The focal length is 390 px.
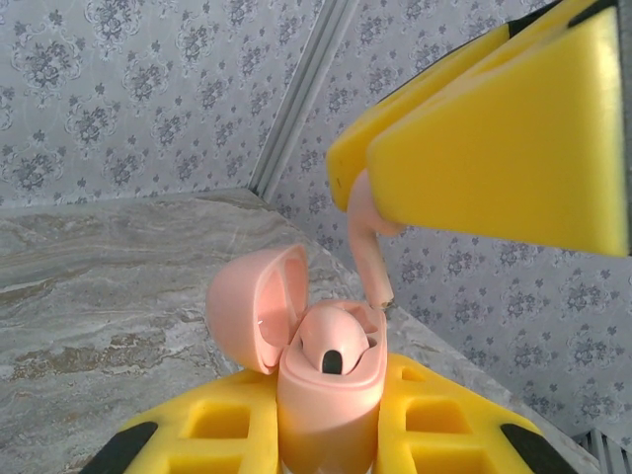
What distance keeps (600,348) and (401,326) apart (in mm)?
302

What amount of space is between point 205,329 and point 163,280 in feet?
0.273

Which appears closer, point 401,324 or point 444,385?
point 444,385

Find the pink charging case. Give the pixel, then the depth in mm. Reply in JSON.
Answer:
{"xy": [331, 394], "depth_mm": 65}

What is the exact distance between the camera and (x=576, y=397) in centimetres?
60.7

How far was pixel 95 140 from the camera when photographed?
1.621 feet

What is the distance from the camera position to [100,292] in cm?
39.4

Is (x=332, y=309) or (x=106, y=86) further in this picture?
(x=106, y=86)

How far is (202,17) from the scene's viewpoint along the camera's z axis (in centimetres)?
51.4

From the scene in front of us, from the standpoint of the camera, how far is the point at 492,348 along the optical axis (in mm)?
661

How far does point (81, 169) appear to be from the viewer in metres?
0.502

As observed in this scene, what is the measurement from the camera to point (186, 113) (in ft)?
1.915

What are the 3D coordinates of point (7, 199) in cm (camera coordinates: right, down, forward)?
(-36.8, -4.4, 45.0)

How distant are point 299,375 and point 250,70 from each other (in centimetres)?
65.2

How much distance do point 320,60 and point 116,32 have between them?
375mm

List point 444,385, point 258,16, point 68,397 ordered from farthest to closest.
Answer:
point 258,16, point 68,397, point 444,385

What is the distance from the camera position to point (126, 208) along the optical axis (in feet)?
1.754

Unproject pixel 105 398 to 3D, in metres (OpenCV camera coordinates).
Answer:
(-0.173, 0.129, 0.308)
